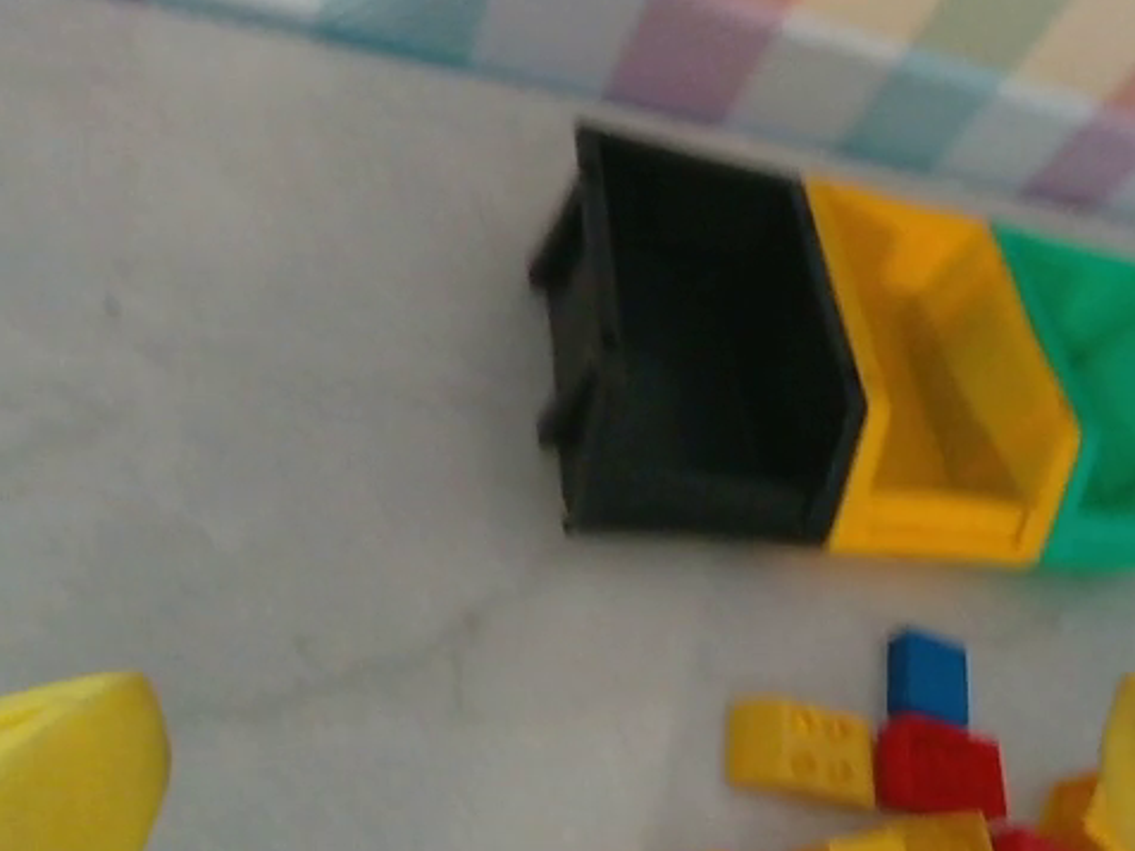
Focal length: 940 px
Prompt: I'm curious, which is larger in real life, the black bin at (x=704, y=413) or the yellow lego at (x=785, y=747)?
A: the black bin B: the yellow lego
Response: A

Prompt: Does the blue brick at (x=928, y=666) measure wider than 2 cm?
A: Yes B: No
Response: A

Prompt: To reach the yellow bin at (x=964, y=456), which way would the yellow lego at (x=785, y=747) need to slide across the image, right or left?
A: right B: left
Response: A

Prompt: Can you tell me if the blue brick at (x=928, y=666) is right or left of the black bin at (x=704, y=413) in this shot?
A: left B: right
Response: B

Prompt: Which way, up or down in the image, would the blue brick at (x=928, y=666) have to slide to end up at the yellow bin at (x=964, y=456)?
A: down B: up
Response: B

